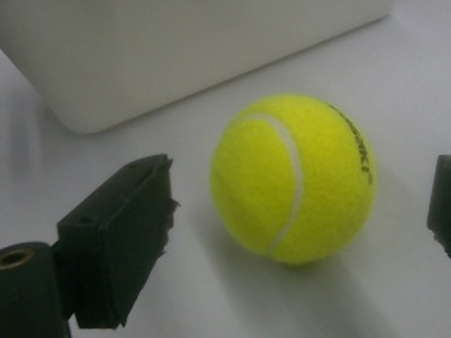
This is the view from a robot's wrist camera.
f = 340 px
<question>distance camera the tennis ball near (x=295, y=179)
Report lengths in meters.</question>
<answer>about 0.109 m</answer>
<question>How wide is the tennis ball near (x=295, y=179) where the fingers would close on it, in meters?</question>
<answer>about 0.060 m</answer>
